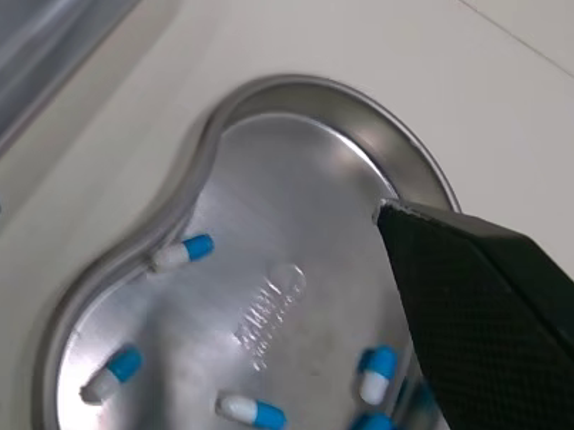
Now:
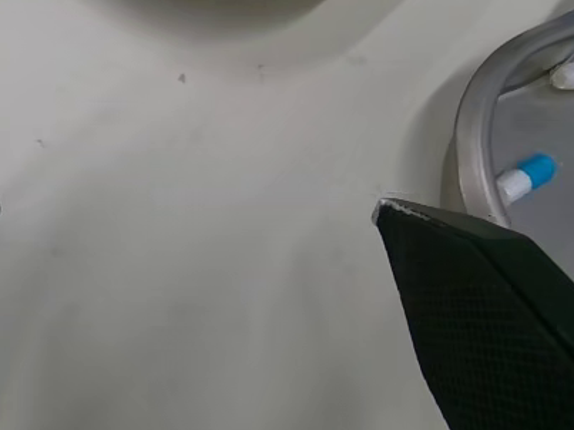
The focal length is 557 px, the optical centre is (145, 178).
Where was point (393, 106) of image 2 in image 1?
[13, 322]
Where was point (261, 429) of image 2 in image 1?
out of view
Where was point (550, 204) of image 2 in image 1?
[136, 397]
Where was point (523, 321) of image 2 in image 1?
on the gripper
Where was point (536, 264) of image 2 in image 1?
on the gripper
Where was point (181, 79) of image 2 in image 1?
out of view
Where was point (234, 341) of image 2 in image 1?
out of view
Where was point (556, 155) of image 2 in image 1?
[143, 348]
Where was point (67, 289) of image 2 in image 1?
out of view
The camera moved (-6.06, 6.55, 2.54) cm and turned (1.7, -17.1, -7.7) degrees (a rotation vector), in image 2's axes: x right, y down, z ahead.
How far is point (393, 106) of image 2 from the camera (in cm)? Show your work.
In image 1: (13, 322)
Lens distortion: small
Without the rotation = (13, 322) rotated by (-1.7, 17.1, 7.7) degrees = (162, 328)
Parallax in x = 162 − 393 = -231 px
Pixels from centre = 162 − 145 = 17 px
Depth = (focal length × move right − pixels from centre × move ahead) / parallax = (557 × (-6.06) − 17 × 2.54) / (-231) = (-3375.42 − 43.18) / (-231) = -3418.6 / (-231) = 14.8 cm
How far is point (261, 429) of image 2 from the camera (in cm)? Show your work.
In image 1: out of view, so can't triangulate
Depth by eye ≈ 11.4 cm
